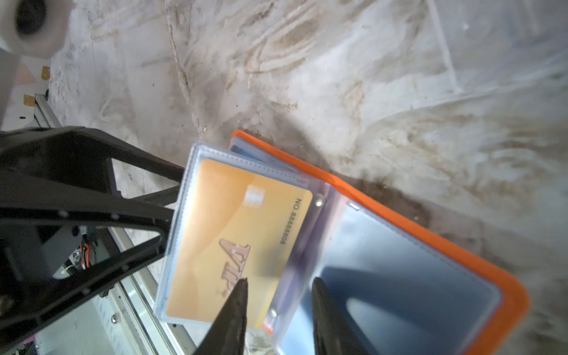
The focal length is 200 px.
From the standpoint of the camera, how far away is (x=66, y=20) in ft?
0.311

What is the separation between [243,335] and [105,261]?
7.2 cm

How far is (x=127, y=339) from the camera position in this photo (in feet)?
0.761

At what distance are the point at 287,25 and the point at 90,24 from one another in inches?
11.58

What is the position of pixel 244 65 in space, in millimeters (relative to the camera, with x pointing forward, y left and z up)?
(131, 24, 68)

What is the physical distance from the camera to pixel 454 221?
0.081 meters

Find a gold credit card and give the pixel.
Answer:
[240,240]

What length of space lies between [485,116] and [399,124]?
2.8 cm

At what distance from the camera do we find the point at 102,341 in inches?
10.64

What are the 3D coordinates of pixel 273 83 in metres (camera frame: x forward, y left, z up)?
(0.121, 0.004, 0.052)

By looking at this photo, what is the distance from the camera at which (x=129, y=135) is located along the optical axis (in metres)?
0.214

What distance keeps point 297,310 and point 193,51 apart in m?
0.182

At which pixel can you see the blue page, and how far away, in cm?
(399, 277), 7.7 cm

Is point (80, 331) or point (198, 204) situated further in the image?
point (80, 331)

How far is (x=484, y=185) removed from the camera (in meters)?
0.076

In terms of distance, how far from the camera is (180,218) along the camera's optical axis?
0.089m

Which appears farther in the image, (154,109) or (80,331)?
(80,331)

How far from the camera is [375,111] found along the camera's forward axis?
9.4 cm

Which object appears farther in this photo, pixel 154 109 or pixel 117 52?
pixel 117 52
